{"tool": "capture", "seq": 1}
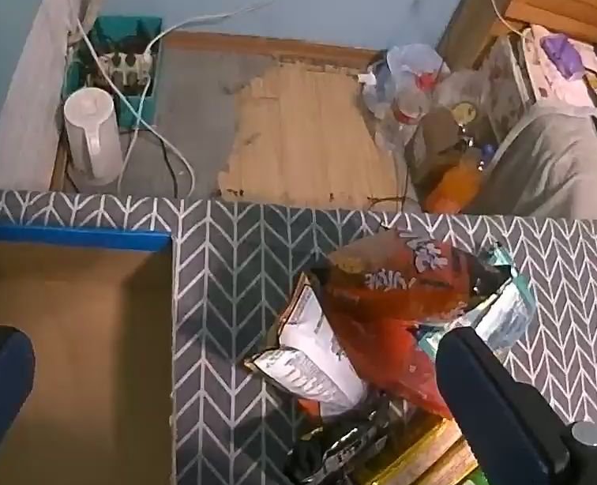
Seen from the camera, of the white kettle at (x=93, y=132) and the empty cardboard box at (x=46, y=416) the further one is the white kettle.
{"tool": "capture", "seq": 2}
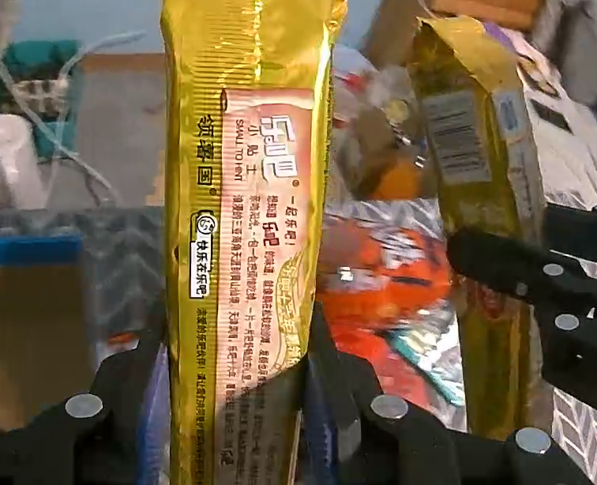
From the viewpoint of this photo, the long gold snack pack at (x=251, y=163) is 92 mm away.
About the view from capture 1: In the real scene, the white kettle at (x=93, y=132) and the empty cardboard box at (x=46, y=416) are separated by 793 mm, point to point.
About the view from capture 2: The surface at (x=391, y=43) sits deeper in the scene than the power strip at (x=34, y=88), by 257 mm.
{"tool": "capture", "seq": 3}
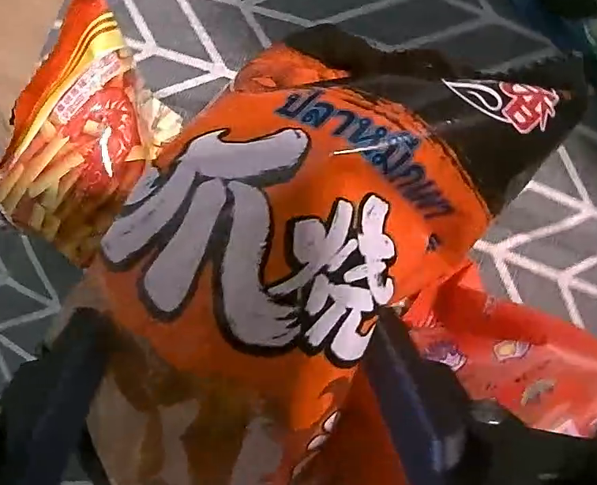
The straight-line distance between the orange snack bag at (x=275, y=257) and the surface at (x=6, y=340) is 148 mm.
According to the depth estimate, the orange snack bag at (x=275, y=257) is 98 mm from the camera.
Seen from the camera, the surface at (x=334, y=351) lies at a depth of 96 mm.
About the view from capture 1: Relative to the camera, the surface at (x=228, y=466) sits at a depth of 388 mm.
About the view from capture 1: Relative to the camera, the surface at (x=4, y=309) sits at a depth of 388 mm.
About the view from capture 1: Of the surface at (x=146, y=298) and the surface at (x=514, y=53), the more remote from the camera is the surface at (x=514, y=53).
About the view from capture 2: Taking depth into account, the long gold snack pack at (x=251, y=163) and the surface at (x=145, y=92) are 1433 mm apart.
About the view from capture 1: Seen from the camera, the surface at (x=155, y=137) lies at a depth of 1314 mm.
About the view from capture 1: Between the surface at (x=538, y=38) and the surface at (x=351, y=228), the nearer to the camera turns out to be the surface at (x=351, y=228).
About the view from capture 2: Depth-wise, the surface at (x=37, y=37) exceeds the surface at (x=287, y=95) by 1093 mm.
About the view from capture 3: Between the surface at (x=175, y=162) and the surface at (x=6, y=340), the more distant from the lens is the surface at (x=6, y=340).
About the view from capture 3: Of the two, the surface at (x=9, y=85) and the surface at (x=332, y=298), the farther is the surface at (x=9, y=85).
